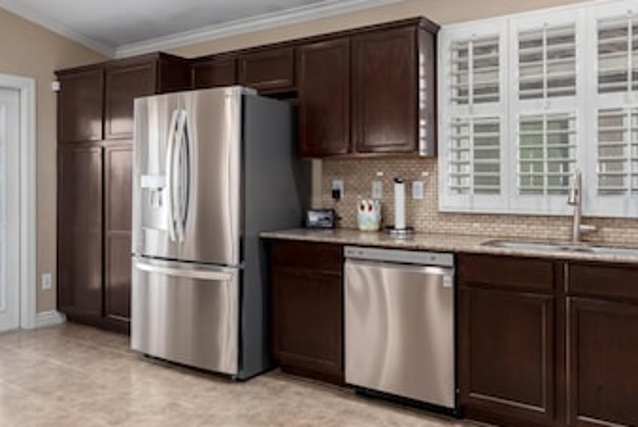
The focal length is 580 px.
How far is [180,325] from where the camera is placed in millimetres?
3753

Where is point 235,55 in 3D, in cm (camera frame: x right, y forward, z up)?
(-64, 421, 118)

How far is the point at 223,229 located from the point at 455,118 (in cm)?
161

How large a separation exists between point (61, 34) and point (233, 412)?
11.9ft

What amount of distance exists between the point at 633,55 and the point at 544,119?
532 millimetres

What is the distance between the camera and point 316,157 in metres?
3.91

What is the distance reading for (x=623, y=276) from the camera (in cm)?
269

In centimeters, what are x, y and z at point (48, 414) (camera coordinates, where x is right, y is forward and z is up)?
(-146, 302, -107)

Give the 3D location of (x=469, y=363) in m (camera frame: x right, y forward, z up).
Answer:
(0.75, 3.08, -0.75)

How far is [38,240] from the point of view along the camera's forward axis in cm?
473

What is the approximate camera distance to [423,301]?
3147 millimetres

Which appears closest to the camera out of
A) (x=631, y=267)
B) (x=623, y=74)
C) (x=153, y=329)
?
(x=631, y=267)

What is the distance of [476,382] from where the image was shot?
3.07m

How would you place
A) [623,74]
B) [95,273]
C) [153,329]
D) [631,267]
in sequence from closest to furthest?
1. [631,267]
2. [623,74]
3. [153,329]
4. [95,273]

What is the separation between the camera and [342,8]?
4.13m

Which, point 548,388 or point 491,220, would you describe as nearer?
point 548,388

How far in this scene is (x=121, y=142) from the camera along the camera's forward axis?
14.5ft

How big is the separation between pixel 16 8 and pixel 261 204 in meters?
2.76

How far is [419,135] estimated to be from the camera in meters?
3.53

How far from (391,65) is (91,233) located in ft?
9.15

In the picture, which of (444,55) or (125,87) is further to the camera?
(125,87)

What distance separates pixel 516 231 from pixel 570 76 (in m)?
0.93

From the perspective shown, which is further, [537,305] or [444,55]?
[444,55]
